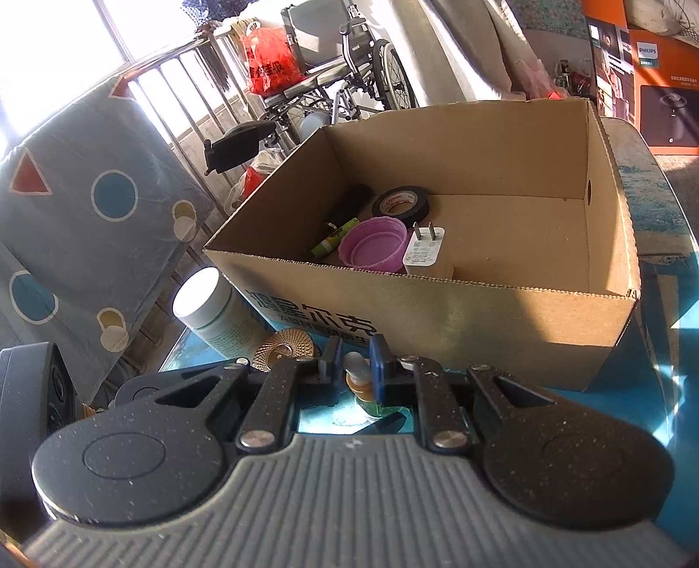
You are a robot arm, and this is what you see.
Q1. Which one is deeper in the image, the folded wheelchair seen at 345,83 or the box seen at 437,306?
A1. the folded wheelchair

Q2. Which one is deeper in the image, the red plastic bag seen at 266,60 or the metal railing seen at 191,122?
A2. the metal railing

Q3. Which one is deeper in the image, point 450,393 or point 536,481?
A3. point 450,393

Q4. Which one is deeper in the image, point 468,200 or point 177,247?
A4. point 177,247

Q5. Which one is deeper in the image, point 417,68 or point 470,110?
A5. point 417,68

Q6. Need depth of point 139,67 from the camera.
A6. 1.110 m

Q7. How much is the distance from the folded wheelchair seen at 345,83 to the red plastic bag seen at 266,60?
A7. 0.404 m

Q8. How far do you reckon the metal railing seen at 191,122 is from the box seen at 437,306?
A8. 1.759 m

